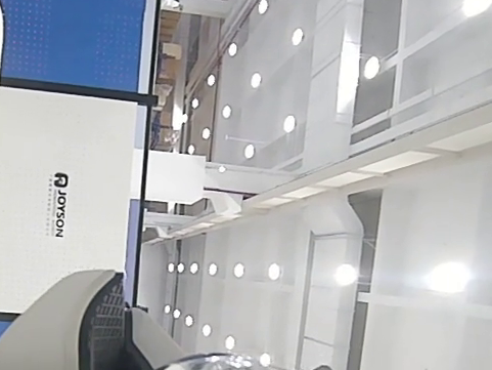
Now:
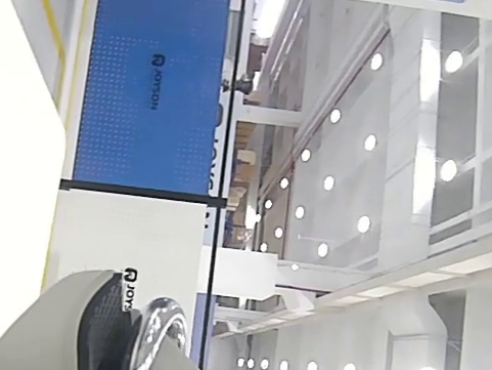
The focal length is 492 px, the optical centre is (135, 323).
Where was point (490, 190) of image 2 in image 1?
[410, 88]
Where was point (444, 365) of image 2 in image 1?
[360, 262]
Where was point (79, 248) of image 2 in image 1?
[9, 153]
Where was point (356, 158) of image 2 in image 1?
[283, 53]
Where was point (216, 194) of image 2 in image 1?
[145, 91]
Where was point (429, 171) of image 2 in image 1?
[353, 68]
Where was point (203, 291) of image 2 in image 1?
[136, 197]
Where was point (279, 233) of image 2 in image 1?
[207, 133]
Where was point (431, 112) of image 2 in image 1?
[357, 4]
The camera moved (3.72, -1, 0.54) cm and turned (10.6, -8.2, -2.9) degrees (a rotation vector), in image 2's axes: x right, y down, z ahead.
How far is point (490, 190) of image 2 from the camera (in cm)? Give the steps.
In image 1: (410, 88)
Lens distortion: too large to triangulate
Depth ≈ 439.0 cm
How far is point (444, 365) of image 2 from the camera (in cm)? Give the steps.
In image 1: (360, 262)
Lens distortion: too large to triangulate
Depth ≈ 511.4 cm
